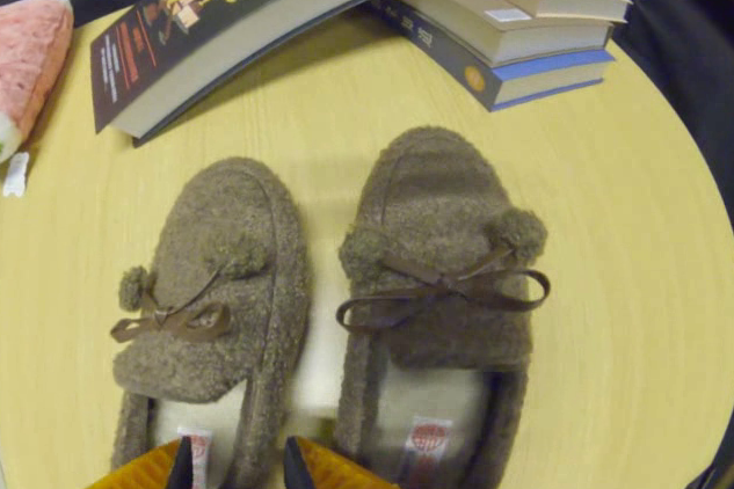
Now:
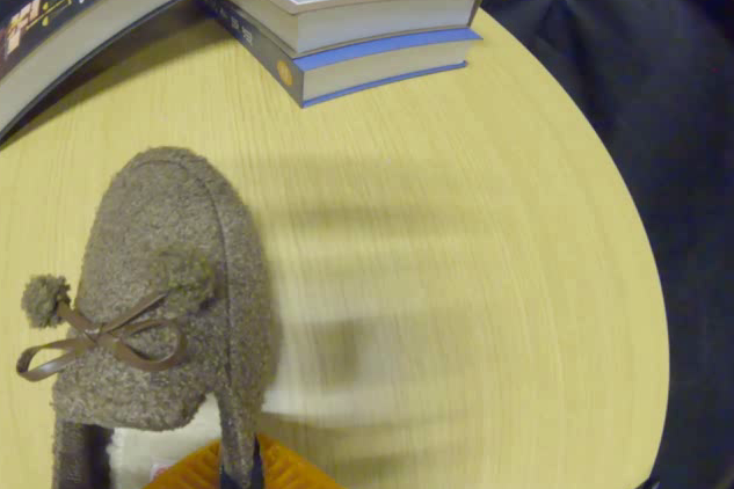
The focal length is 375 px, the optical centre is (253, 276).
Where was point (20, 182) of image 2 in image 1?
[211, 161]
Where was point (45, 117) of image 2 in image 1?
[224, 96]
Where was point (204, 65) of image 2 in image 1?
[386, 61]
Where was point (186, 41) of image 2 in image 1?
[356, 34]
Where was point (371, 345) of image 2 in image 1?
[566, 329]
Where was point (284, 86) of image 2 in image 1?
[471, 90]
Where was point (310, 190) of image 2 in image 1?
[514, 190]
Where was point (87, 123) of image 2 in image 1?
[280, 106]
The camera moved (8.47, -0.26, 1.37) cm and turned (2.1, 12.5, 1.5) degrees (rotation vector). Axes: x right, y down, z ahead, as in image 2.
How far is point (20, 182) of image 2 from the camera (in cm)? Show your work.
Same point in image 1: (211, 161)
Lens distortion: too large to triangulate
Depth ≈ 22.5 cm
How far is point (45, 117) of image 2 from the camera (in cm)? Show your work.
Same point in image 1: (224, 96)
Lens distortion: too large to triangulate
Depth ≈ 24.4 cm
